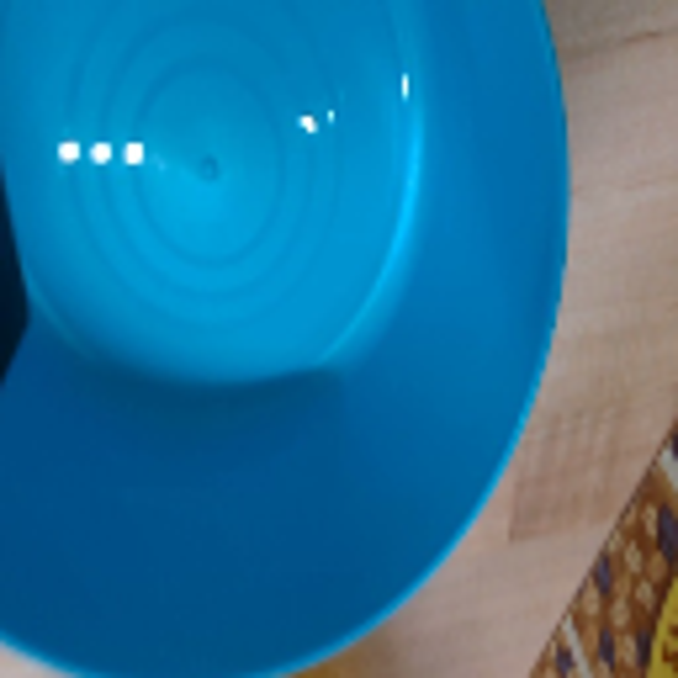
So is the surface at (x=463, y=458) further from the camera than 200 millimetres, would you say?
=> no
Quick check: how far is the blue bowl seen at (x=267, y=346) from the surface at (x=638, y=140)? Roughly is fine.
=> Around 94 millimetres, point to point.
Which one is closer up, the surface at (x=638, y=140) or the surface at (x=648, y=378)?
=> The surface at (x=638, y=140) is in front.
